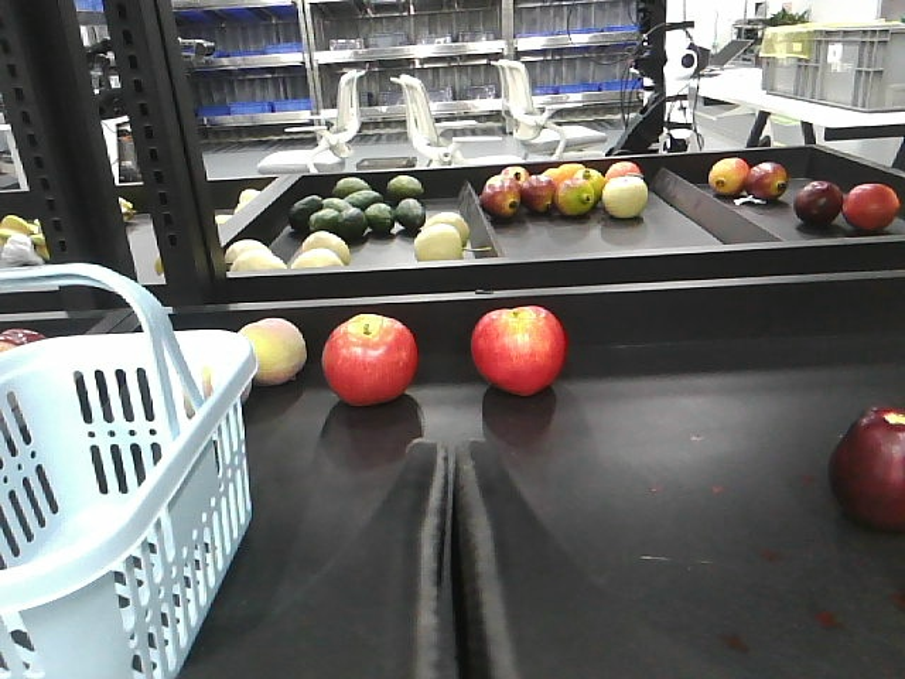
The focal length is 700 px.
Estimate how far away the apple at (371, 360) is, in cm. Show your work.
Actual size ≈ 9.7 cm
Edge pixels: (321, 360), (417, 360)
Apparent size = 417 - 321 = 96 px
Distance = focal length × actual size / apparent size = 700 × 9.7 / 96 = 70.7 cm
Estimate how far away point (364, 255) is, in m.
1.198
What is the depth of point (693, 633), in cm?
43.0
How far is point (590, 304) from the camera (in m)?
0.804
